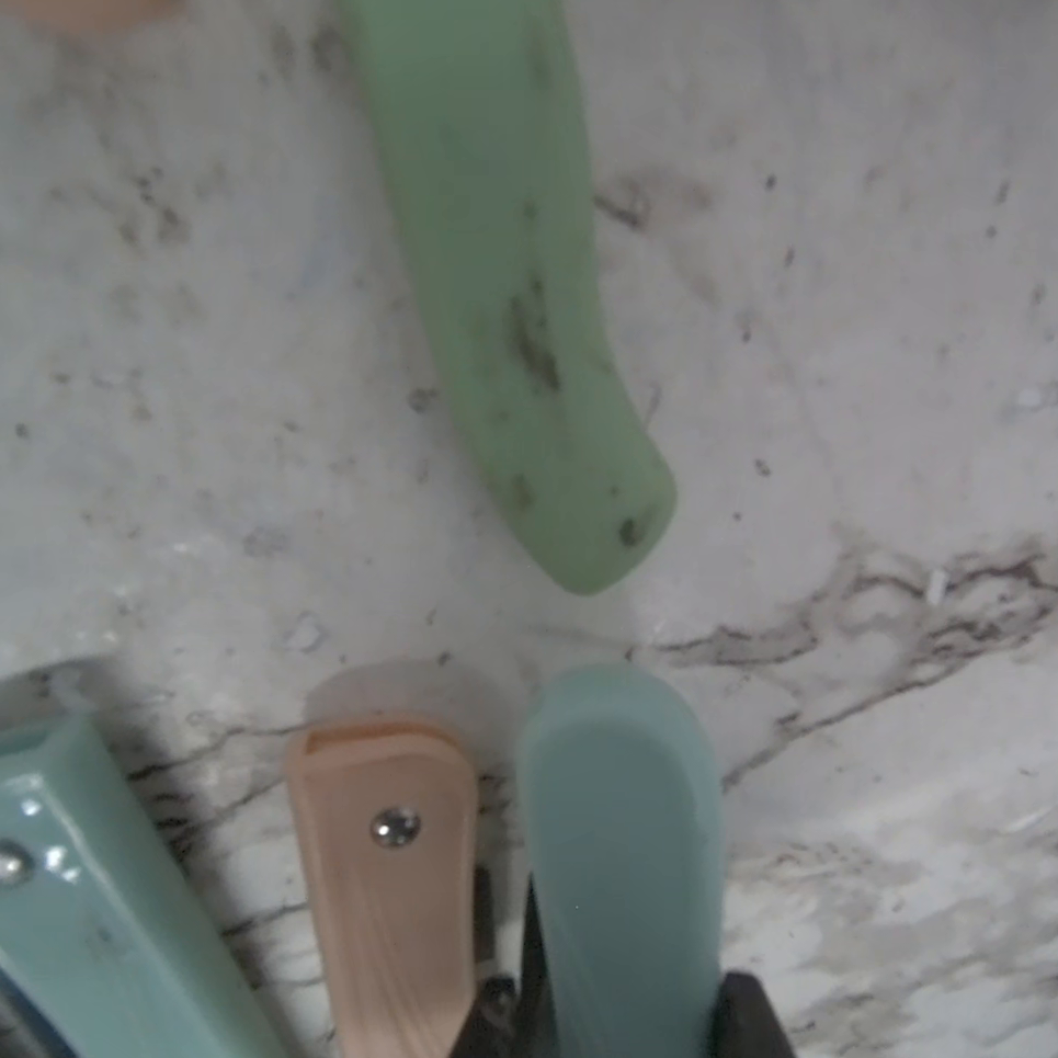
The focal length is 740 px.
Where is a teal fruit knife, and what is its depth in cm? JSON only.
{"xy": [458, 43], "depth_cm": 5.9}
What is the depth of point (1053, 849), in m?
0.126
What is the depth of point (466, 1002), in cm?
10.2
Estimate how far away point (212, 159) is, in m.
0.067
